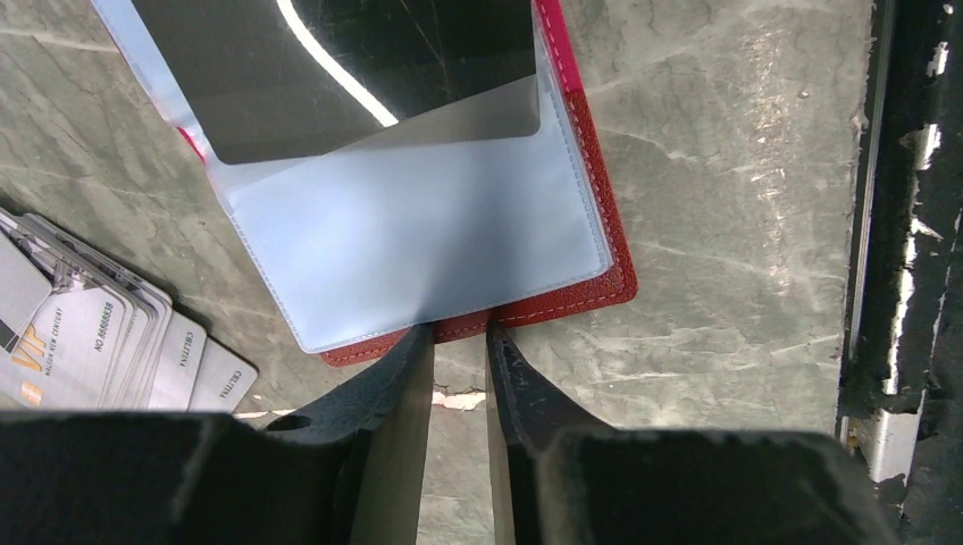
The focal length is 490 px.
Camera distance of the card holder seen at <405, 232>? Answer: ~12.9 centimeters
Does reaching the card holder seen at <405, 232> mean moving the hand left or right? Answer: left
